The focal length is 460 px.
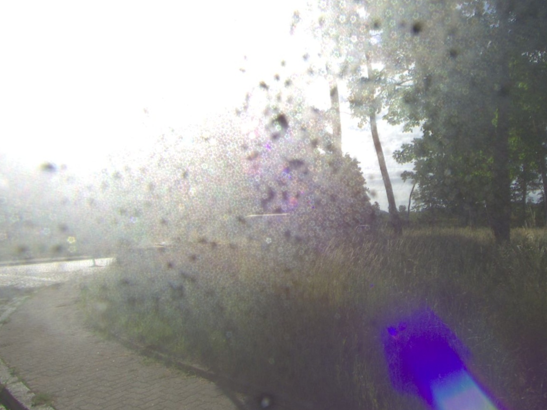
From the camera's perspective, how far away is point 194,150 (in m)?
8.11

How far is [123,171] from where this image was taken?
47059 millimetres

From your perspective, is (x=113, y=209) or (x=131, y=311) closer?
(x=131, y=311)

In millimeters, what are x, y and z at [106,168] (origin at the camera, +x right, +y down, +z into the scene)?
(-15584, -3282, 46798)

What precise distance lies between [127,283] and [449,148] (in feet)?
42.3

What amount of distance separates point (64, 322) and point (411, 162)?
1448cm

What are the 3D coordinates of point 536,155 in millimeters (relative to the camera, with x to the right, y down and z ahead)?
(9902, -1840, 16514)

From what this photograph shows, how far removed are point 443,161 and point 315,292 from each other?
12886 millimetres

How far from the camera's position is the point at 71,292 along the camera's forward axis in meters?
11.8

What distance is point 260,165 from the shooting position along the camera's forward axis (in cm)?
2274

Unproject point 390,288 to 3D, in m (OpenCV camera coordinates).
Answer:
(1.41, 0.96, 5.40)

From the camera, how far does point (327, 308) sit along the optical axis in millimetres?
4931

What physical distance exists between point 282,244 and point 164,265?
2759 millimetres

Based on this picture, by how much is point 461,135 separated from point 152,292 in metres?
13.1

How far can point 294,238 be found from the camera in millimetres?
9431

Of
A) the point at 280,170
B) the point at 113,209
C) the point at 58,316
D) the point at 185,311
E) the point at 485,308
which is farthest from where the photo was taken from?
the point at 113,209

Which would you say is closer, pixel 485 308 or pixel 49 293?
pixel 485 308

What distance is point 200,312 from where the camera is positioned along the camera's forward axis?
233 inches

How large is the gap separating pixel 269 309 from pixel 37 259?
888 inches

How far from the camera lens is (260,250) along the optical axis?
9642mm

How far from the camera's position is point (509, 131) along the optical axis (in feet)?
52.7

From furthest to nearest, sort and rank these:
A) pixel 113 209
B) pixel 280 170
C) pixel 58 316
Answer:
pixel 113 209 > pixel 280 170 > pixel 58 316

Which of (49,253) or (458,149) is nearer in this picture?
(458,149)
